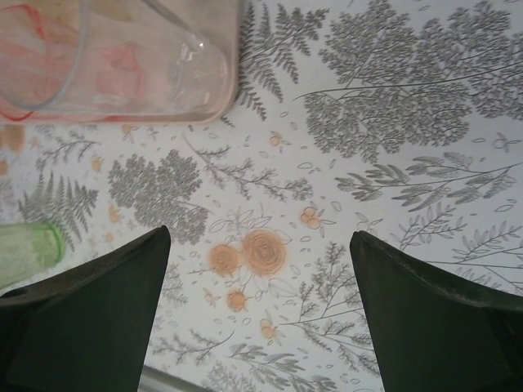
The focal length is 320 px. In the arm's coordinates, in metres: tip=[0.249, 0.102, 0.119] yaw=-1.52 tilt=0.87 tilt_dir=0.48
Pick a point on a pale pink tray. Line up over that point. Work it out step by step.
Pale pink tray: pixel (216, 18)
Where the gripper would land: (324, 207)
Gap right in the image ≈ -0.089 m
Gap up in the image ≈ 0.152 m
Image right, in the arm's axes = (cos(yaw), sin(yaw)) = (cos(-1.52), sin(-1.52)) = (0.051, -0.999)
Image up, in the arm's axes = (-sin(yaw), cos(yaw)) = (0.999, 0.051)
Move = gap right · image right + gap up · image up = -0.089 · (0.051, -0.999) + 0.152 · (0.999, 0.051) = (0.147, 0.097) m
Goal = tip + move = (0.249, 0.102) + (0.147, 0.097) = (0.396, 0.199) m
Distance to move = √(0.147² + 0.097²) = 0.176 m
Already lined up (within 0.02 m)? 0.176 ≥ 0.02, so no
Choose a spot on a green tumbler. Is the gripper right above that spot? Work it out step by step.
Green tumbler: pixel (31, 247)
Where the gripper would land: (324, 207)
Gap right in the image ≈ -0.318 m
Gap up in the image ≈ -0.060 m
Image right, in the arm's axes = (cos(yaw), sin(yaw)) = (cos(-1.52), sin(-1.52)) = (0.051, -0.999)
Image up, in the arm's axes = (-sin(yaw), cos(yaw)) = (0.999, 0.051)
Move = gap right · image right + gap up · image up = -0.318 · (0.051, -0.999) + (-0.060) · (0.999, 0.051) = (-0.076, 0.315) m
Goal = tip + move = (0.249, 0.102) + (-0.076, 0.315) = (0.173, 0.417) m
Distance to move = √((-0.076)² + 0.315²) = 0.324 m
Lined up (within 0.02 m)? 0.324 ≥ 0.02, so no
